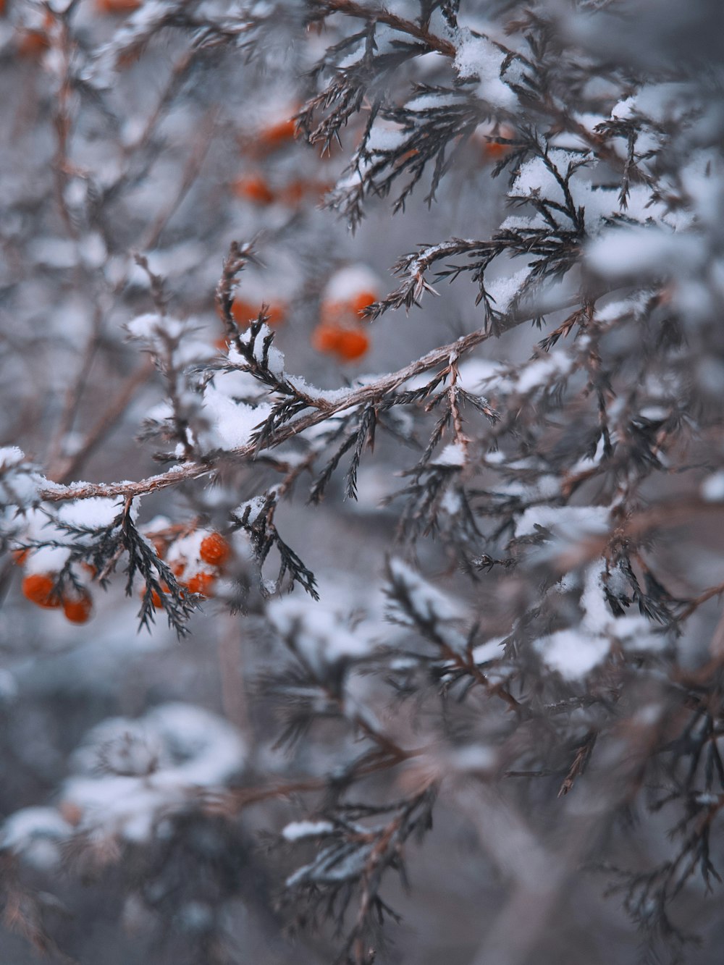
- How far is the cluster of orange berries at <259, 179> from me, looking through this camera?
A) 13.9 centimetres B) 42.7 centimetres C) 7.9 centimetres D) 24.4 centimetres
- D) 24.4 centimetres
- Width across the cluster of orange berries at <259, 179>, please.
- 2.8 centimetres
